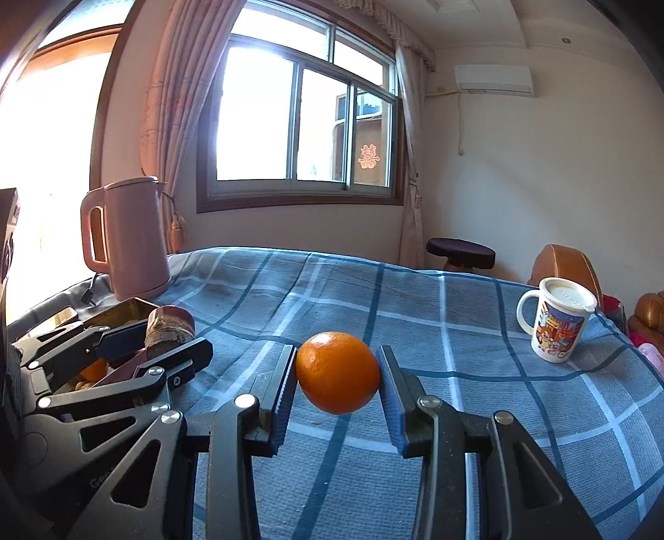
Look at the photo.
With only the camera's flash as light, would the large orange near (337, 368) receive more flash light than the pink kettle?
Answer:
Yes
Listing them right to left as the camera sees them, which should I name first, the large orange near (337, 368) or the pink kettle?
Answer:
The large orange
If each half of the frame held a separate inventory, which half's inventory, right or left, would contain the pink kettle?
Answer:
Left
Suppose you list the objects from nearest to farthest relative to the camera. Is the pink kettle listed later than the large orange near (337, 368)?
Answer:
Yes
